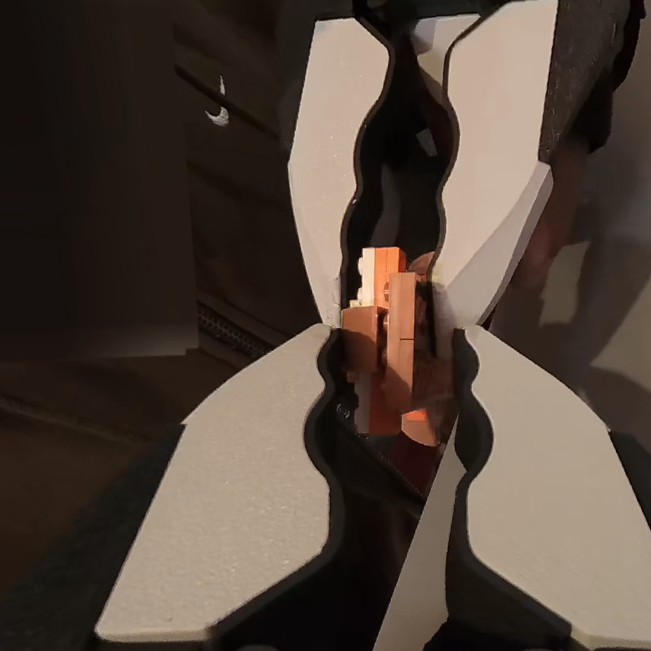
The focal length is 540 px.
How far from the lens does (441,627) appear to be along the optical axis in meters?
0.20

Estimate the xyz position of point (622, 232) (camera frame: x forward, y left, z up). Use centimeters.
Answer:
(21.5, -12.5, 3.8)

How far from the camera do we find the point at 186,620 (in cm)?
6.4

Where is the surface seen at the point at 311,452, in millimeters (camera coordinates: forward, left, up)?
(89, 1, -21)

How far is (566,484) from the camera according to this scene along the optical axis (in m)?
0.08

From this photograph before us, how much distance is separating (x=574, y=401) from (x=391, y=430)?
0.06m

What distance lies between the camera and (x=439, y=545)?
221 millimetres

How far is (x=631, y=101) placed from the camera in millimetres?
239

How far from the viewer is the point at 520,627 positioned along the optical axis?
6.2cm

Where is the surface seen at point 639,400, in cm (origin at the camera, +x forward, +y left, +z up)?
(18.0, -11.5, -2.8)

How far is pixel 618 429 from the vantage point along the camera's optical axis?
18.2cm

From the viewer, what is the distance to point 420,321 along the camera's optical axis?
0.14m

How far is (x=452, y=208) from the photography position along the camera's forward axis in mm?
140
